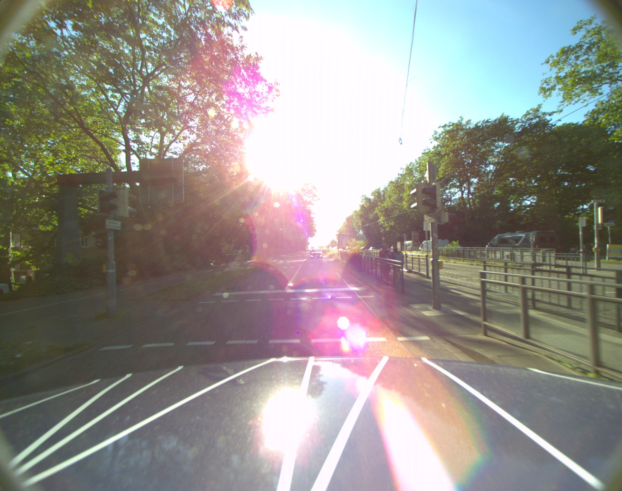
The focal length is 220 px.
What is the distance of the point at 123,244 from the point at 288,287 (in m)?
13.0

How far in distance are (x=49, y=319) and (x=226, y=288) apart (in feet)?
16.8

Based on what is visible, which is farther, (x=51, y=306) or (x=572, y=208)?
(x=572, y=208)

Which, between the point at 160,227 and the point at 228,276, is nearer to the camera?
the point at 228,276

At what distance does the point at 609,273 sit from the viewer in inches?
432

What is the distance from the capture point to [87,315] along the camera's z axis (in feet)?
19.2

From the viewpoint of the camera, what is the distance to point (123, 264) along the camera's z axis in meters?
10.9

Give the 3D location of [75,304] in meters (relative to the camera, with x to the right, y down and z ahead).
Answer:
(-7.55, 1.81, 6.96)

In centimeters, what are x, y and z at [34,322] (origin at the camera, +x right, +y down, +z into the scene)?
(-664, 179, 522)

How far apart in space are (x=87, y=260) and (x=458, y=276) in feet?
60.3

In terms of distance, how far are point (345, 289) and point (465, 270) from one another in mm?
10301

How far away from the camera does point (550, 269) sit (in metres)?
12.9

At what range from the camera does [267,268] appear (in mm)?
19395

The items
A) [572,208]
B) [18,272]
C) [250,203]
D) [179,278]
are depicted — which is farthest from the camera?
[572,208]

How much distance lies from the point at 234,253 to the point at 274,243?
31891 mm

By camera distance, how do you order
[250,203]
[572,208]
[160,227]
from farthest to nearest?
1. [572,208]
2. [250,203]
3. [160,227]

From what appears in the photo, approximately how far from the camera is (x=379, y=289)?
8.32 meters

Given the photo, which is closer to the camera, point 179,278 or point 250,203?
point 179,278

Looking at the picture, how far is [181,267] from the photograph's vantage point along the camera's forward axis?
600 inches

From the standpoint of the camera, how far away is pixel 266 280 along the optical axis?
11805 millimetres

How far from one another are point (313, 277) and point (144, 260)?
9346 mm

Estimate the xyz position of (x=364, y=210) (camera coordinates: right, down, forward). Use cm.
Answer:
(1738, -1260, 7271)

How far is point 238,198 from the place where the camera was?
61.2 ft
